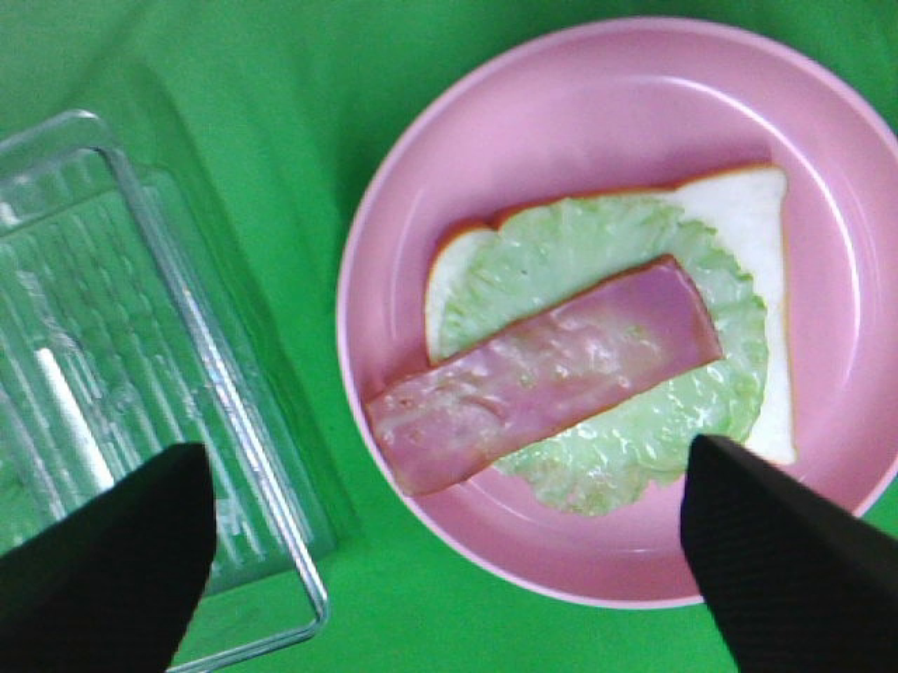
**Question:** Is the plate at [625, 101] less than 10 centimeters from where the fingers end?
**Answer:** No

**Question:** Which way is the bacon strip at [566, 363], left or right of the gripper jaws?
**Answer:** Right.

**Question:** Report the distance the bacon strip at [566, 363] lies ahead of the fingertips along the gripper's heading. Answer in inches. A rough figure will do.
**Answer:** 5 inches from the fingertips.

